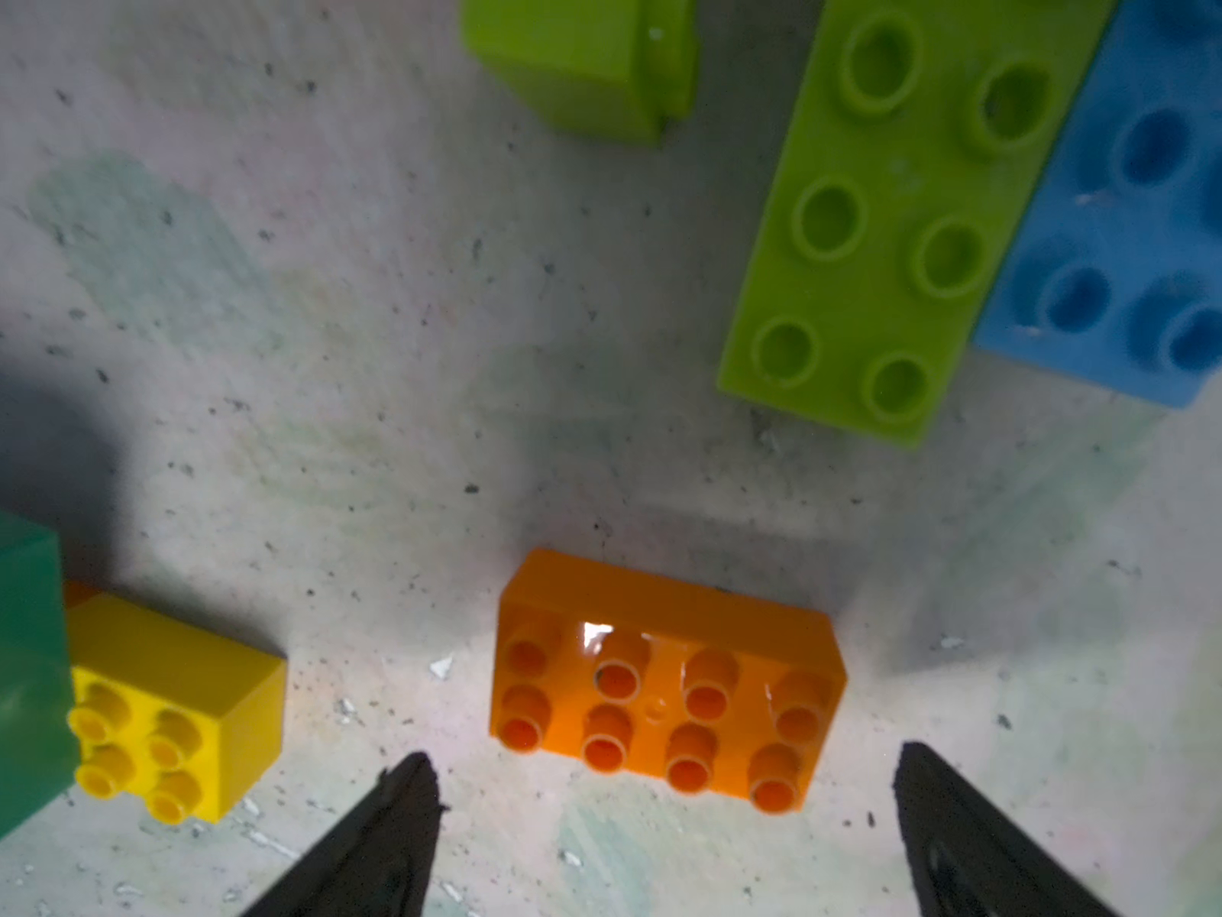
the orange brick located at (655, 676) is the destination; in depth from the camera, the green brick located at (940, 87) goes farther
From the camera's view, relative to the green brick located at (940, 87), the orange brick located at (655, 676) is on the left.
Vertical direction in the photo, the green brick located at (940, 87) to the orange brick located at (655, 676): down.
